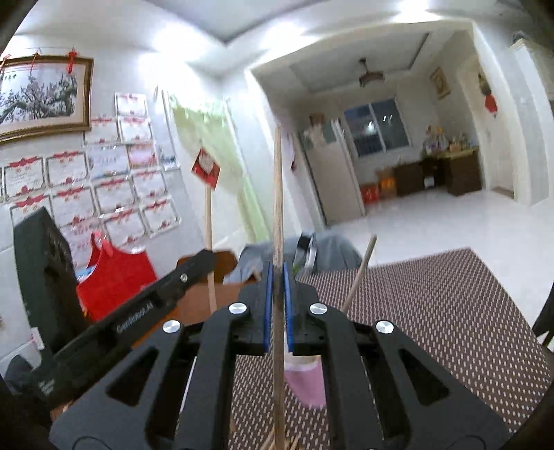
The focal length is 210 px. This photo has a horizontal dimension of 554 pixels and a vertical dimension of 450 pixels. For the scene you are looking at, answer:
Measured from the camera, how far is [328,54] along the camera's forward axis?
259.7 cm

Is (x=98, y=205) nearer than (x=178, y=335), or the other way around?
(x=178, y=335)

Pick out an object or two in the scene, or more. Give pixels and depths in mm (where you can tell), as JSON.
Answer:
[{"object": "framed blossom painting", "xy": [38, 97]}, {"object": "ceiling fan", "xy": [371, 74], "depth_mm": 2832}]

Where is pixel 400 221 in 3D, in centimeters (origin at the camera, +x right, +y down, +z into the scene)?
(181.1, 10.4, 283.4)

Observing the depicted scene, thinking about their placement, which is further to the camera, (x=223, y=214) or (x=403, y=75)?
(x=403, y=75)

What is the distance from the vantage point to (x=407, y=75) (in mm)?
3369

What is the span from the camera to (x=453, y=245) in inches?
63.82

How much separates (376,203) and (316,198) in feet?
4.960

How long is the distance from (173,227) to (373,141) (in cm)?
459.3

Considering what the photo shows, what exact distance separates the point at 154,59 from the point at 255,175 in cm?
175.2

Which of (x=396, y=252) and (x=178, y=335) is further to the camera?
(x=396, y=252)

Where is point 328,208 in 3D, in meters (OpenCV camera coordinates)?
(0.911, -0.102, 3.914)

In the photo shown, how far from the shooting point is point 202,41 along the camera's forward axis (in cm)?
151.7

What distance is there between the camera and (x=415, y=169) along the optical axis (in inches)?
154.24

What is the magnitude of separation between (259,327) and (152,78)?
2.043 m

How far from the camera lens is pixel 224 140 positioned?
2213mm

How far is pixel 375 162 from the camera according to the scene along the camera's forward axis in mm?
4552

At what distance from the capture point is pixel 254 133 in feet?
7.837
